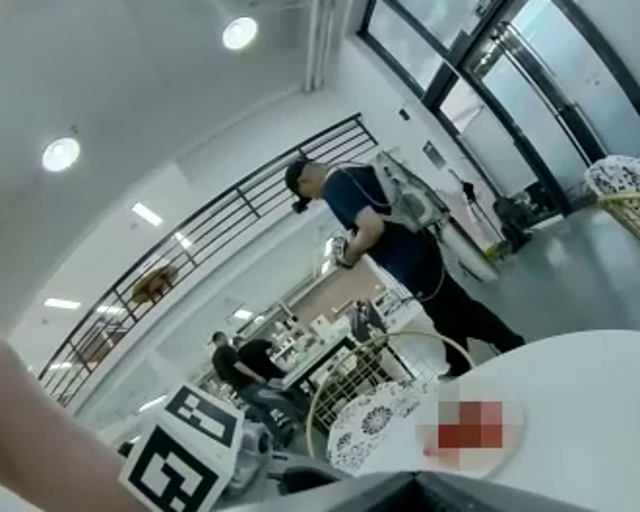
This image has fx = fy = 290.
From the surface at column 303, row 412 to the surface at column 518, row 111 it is 414 centimetres.
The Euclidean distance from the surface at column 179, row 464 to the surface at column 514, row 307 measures 274 centimetres.
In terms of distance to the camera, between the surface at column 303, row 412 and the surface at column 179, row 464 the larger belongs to the surface at column 303, row 412.
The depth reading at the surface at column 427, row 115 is 441 centimetres.
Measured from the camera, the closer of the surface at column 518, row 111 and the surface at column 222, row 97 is the surface at column 518, row 111.
